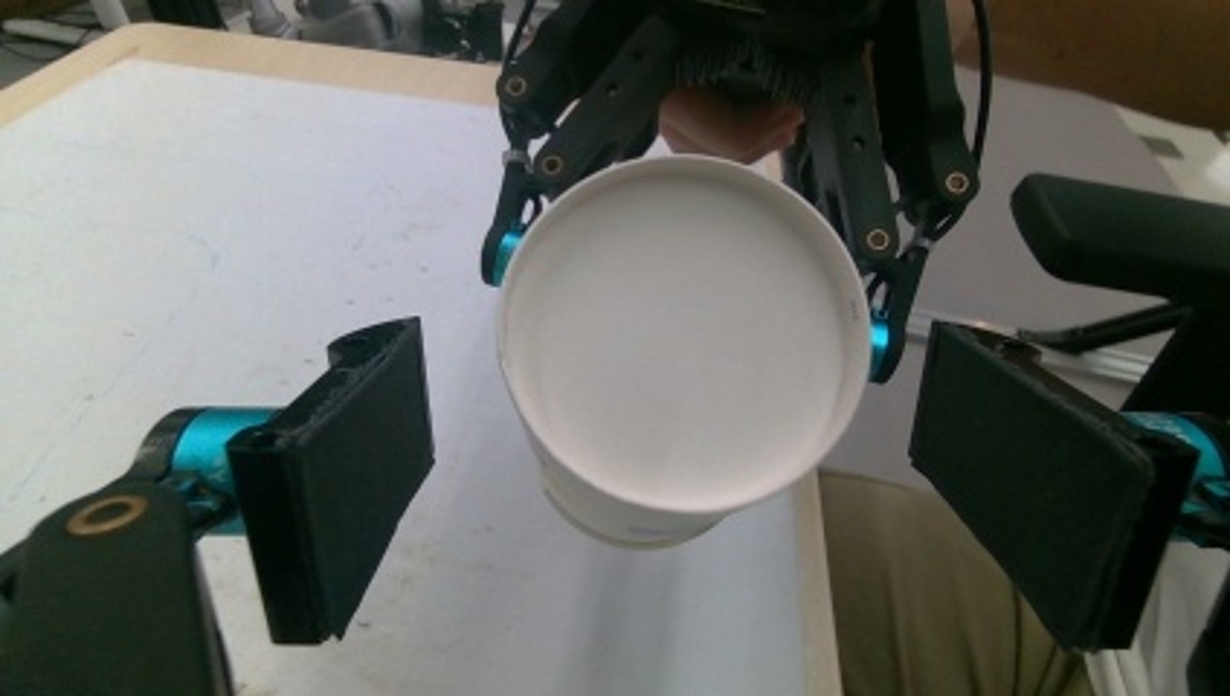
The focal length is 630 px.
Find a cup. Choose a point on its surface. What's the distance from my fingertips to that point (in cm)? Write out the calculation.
Where the fingertips would meet: pixel (668, 389), depth ~ 11.4 cm
Cup: pixel (686, 323), depth ~ 9.5 cm
Forward = object depth - fingertip depth = 9.5 - 11.4 = -1.9 cm
Right of the fingertips ~ 0.1 cm
Down from the fingertips ~ -1.1 cm
Total distance = sqrt(forward**2 + right**2 + down**2) = sqrt((-1.9)**2 + 0.1**2 + (-1.1)**2) = 2.2 cm
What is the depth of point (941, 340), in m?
0.094
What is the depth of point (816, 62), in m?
0.152
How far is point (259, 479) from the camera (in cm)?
6.7
